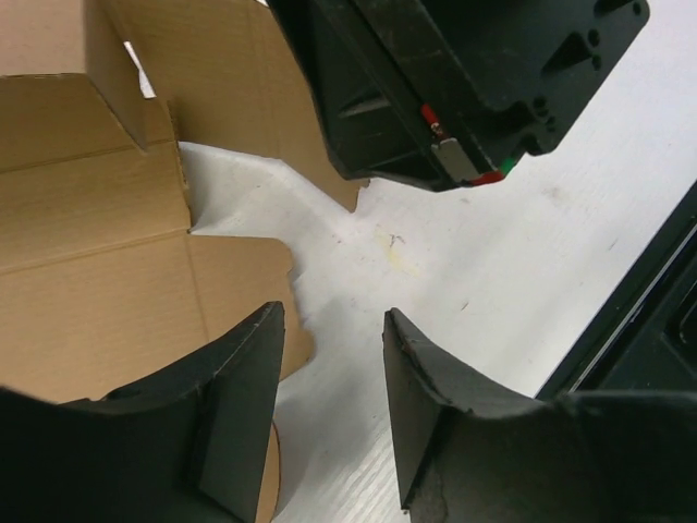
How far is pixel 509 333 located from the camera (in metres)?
0.22

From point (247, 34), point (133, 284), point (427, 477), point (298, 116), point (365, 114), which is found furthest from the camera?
point (133, 284)

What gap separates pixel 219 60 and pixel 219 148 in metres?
0.07

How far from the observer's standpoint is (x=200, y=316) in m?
0.20

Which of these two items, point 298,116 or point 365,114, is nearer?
point 365,114

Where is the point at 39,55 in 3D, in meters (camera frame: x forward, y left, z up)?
(0.119, 0.086, 0.059)

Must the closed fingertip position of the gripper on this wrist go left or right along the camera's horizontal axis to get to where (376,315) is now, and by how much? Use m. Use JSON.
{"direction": "right", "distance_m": 0.020}

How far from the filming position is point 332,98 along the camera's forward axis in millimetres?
117

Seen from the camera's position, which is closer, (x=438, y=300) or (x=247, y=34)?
(x=247, y=34)

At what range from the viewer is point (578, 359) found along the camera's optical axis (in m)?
0.22

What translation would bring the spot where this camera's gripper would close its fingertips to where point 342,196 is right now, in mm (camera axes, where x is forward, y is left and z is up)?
(59, -3, 51)

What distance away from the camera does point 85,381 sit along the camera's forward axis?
19.1cm

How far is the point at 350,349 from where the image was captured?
0.682 ft

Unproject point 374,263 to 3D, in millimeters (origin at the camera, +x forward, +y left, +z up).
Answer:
(219, -14, 2)

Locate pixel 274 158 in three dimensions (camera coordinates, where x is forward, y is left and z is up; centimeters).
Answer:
(22.3, 3.7, 5.6)

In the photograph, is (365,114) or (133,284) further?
(133,284)

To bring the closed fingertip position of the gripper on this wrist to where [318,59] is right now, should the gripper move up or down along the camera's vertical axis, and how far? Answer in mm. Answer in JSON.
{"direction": "up", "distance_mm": 69}

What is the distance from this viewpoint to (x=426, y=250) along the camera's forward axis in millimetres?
224

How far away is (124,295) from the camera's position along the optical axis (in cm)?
20.1

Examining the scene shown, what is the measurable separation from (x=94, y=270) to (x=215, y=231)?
5.9 centimetres

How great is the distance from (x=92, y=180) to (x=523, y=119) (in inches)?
8.14

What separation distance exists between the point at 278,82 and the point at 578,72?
4.64 inches

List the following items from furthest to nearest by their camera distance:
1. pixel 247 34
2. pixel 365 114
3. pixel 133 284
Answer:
1. pixel 133 284
2. pixel 247 34
3. pixel 365 114

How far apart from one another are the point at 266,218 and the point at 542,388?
165 millimetres

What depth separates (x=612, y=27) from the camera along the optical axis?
7.9cm

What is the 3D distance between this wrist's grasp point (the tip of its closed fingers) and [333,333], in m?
0.06

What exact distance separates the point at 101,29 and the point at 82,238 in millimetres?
105
